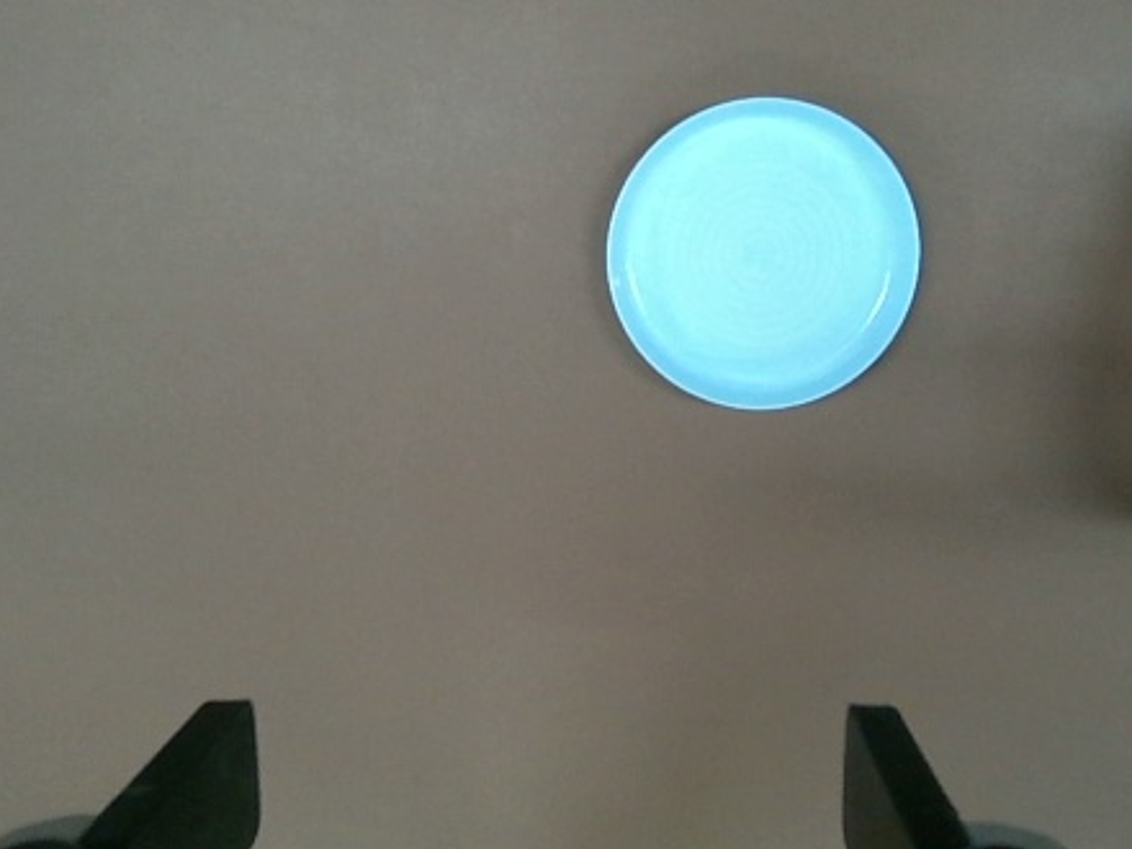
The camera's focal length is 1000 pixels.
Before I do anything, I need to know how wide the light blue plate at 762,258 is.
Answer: 18.5 cm
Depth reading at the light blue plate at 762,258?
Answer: 60.8 cm
